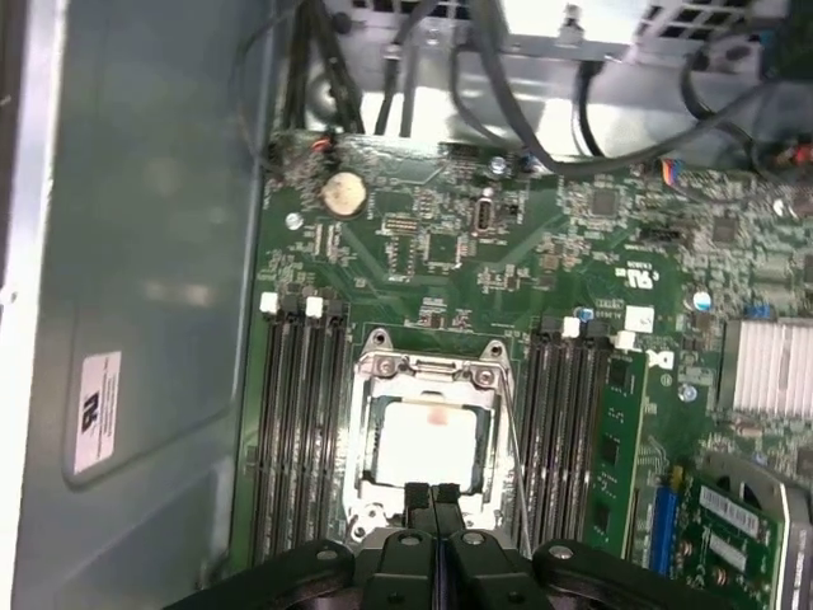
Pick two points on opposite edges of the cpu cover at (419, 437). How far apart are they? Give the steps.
Actual size ≈ 8.1 cm
Edge pixels: (348, 432), (519, 445)
Apparent size = √((519 - 348)² + (445 - 432)²) = 171 px
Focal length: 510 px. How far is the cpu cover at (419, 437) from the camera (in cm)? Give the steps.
Distance = focal length × actual size / apparent size = 510 × 8.1 / 171 = 24.2 cm
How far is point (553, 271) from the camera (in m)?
0.24
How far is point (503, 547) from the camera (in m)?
0.11
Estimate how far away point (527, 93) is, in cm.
25.2
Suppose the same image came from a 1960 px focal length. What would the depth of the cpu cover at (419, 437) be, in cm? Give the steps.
Distance = focal length × actual size / apparent size = 1960 × 8.1 / 171 = 92.8 cm
